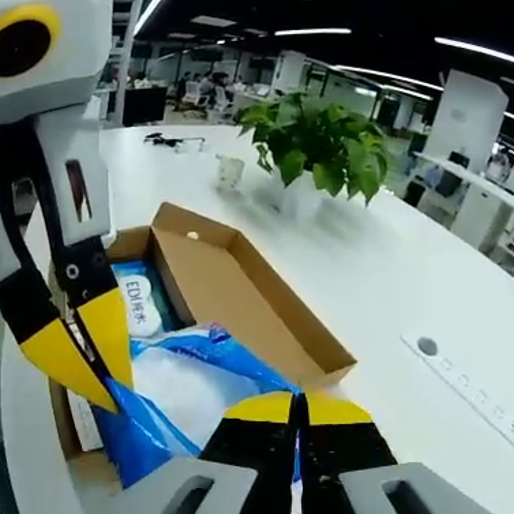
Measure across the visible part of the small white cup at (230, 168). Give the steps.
Physical size ≈ 8.9 cm
Edge pixels: (228, 190), (232, 157)
Size in pixels = √((232 − 228)² + (190 − 157)²) = 33 px
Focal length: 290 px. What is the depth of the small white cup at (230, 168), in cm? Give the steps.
Distance = focal length × physical size / size in pixels = 290 × 8.9 / 33 = 78.2 cm
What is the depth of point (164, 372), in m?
0.120
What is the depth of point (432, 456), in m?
0.258
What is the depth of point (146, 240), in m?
0.377
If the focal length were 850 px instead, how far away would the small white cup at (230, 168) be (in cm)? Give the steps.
Distance = focal length × physical size / size in pixels = 850 × 8.9 / 33 = 229.2 cm
